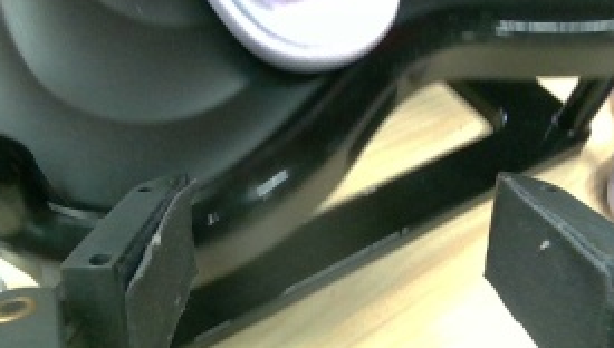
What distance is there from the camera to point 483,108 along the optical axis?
0.278m

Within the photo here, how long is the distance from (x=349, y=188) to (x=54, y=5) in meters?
0.156

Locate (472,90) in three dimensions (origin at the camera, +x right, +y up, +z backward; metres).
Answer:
(0.095, 0.048, -0.282)

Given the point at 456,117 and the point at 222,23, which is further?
the point at 456,117

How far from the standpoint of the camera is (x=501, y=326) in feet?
0.681

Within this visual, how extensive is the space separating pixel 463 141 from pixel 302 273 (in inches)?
4.85

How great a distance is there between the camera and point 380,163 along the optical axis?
0.257 m

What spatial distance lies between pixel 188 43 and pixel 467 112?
19.1 cm

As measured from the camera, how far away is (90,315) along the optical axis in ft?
0.213

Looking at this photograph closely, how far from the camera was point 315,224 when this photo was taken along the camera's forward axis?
22.1 cm

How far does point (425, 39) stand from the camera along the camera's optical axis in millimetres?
144

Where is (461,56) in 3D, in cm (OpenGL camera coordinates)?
(4.8, 3.7, -15.3)

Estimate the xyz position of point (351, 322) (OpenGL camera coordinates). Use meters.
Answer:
(0.019, -0.063, -0.206)

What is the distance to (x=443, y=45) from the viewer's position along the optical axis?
0.147 meters

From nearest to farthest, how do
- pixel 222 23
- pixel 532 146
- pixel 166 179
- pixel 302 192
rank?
1. pixel 166 179
2. pixel 302 192
3. pixel 222 23
4. pixel 532 146

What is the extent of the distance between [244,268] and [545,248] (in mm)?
143

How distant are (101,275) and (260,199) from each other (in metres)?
0.051

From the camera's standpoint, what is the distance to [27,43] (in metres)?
0.127

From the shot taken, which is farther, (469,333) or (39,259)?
(469,333)

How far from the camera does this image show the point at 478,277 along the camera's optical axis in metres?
0.221

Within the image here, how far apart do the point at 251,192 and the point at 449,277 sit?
140 millimetres

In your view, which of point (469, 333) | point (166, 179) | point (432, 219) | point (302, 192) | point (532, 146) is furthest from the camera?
point (532, 146)

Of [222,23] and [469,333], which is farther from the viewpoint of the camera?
[469,333]
